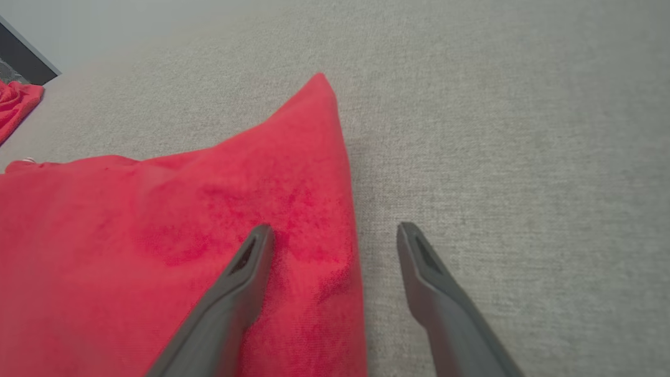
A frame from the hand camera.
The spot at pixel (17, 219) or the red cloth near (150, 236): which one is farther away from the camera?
spot at pixel (17, 219)
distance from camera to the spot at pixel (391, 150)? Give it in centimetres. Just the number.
13.5
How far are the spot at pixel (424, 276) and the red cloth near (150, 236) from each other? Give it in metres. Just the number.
0.106
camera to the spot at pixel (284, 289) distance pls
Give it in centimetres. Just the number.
9.6
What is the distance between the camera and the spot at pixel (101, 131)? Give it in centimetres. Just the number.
24.7
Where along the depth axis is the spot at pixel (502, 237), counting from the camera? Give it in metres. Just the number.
0.102
